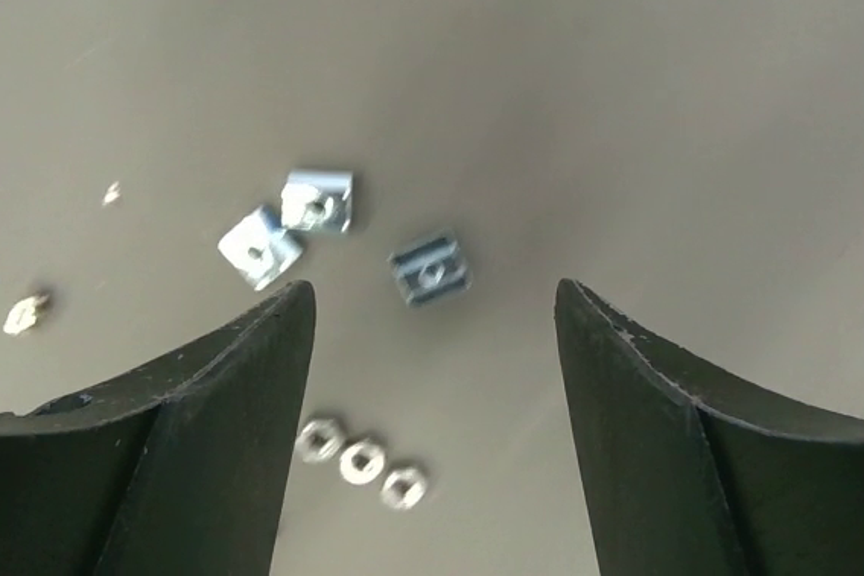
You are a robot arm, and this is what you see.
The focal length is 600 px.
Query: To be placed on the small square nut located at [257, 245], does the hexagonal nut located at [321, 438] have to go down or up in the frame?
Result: up
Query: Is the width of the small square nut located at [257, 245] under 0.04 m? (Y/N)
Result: Y
